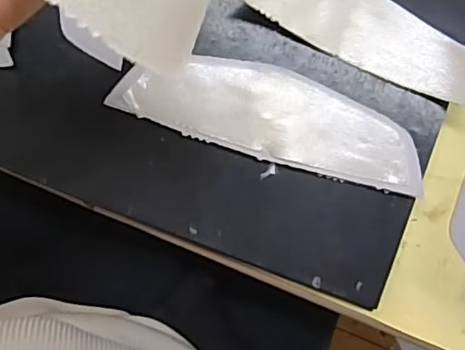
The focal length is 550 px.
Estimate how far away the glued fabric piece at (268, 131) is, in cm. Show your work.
Opposite edges: (115, 85), (422, 184)
Physical size ≈ 21.0 cm
Size in the image = √((422 − 115)² + (184 − 85)²) = 323 px
Distance = focal length × physical size ÷ size in the image = 550 × 21.0 ÷ 323 = 35.8 cm
